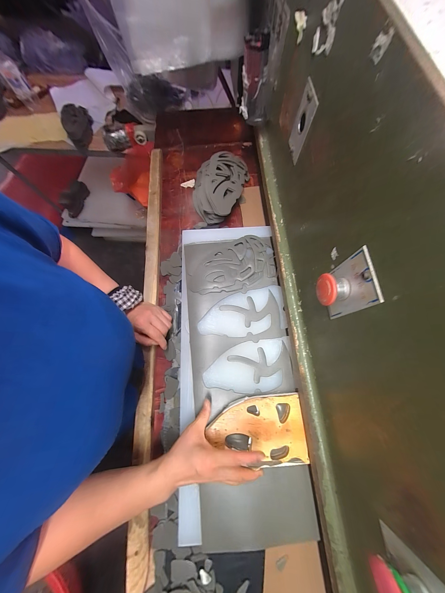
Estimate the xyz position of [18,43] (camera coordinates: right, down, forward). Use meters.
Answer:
(-1.394, -1.733, 1.319)

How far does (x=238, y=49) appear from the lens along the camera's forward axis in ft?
1.501

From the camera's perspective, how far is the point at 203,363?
39.1 centimetres

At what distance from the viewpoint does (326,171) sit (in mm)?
255

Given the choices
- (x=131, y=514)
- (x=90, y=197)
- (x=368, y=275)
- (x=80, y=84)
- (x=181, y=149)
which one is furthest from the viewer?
(x=90, y=197)

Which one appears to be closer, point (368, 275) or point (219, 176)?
point (368, 275)

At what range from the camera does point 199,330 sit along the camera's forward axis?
0.410m

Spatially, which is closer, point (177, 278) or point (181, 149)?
point (177, 278)

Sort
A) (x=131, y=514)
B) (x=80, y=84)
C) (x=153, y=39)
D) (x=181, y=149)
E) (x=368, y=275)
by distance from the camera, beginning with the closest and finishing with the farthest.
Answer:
(x=368, y=275), (x=131, y=514), (x=153, y=39), (x=181, y=149), (x=80, y=84)

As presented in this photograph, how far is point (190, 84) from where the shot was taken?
0.690 meters

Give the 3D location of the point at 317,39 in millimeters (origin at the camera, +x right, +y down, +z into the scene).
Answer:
(126, -343, 258)

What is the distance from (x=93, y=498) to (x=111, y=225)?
136.2cm

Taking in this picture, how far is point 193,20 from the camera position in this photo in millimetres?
381

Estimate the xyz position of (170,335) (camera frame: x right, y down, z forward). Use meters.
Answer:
(-0.119, 0.090, 0.444)

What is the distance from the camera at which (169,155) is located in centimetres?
62.3

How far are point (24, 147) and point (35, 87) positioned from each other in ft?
0.970

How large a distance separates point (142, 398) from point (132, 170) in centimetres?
95.9

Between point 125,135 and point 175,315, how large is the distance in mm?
690

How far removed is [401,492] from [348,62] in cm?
44.0

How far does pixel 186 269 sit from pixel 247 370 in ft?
0.844

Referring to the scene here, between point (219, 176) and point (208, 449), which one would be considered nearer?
point (208, 449)

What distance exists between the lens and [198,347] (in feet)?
1.312

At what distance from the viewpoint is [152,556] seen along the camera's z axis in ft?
1.113
